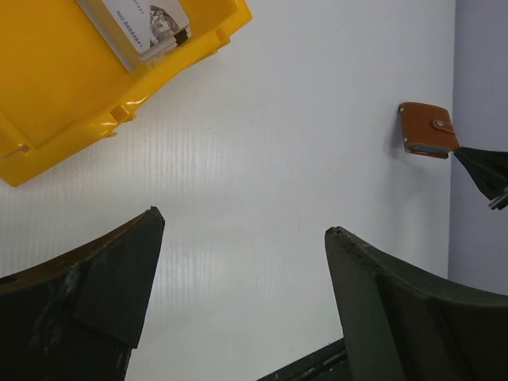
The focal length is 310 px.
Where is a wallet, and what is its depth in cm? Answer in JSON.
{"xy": [427, 127], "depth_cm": 49.7}
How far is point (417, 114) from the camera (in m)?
0.513
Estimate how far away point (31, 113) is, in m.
0.194
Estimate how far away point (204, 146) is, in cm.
28.2
